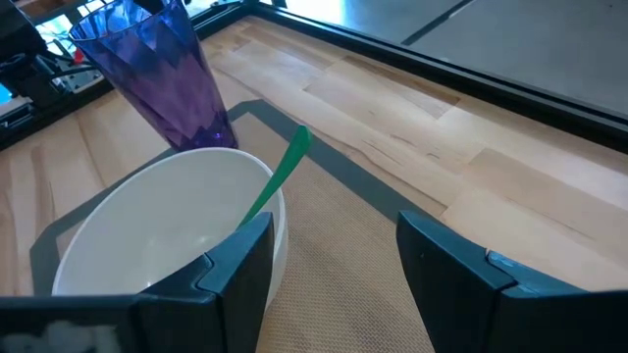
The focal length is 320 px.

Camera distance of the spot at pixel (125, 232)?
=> 23.3 cm
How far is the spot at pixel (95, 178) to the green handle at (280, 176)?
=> 29.6 cm
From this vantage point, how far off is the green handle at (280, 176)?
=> 19.7 cm
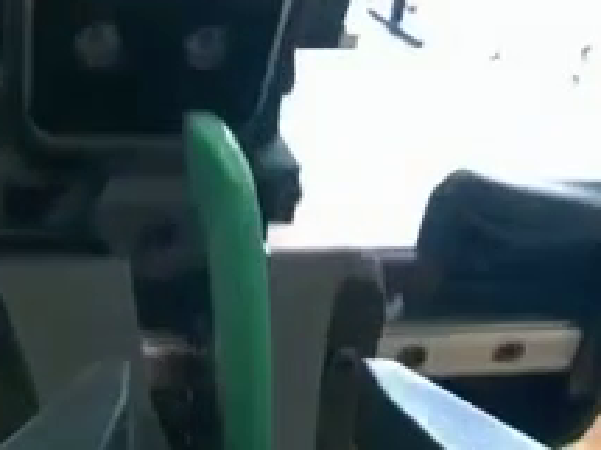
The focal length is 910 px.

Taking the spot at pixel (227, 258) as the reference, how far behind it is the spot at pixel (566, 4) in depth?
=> 439.5 cm
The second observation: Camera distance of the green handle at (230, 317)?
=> 9.3 cm
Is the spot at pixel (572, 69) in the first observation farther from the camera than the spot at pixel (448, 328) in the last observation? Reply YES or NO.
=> YES
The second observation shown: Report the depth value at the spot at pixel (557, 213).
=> 16.7 cm
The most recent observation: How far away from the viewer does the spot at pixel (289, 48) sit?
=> 15.8 cm
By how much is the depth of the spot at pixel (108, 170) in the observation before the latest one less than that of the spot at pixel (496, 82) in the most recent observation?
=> 357.5 cm
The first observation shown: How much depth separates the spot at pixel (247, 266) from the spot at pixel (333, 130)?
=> 26.5 cm
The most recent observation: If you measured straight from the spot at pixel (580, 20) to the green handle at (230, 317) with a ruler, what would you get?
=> 458.5 cm
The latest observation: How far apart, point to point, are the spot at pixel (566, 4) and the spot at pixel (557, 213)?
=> 459.5 cm
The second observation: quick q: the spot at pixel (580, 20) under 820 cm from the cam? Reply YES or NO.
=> YES
